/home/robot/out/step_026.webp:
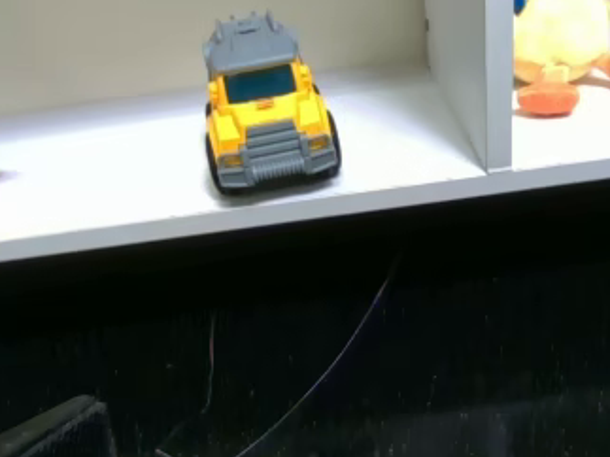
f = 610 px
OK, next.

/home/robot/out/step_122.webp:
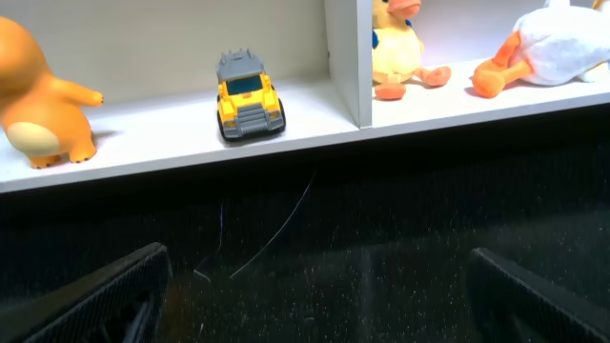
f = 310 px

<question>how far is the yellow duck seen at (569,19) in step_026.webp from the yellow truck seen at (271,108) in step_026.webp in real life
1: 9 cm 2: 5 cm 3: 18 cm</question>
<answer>3</answer>
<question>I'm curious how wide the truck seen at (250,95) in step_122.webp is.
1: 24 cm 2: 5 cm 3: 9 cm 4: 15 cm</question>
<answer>2</answer>
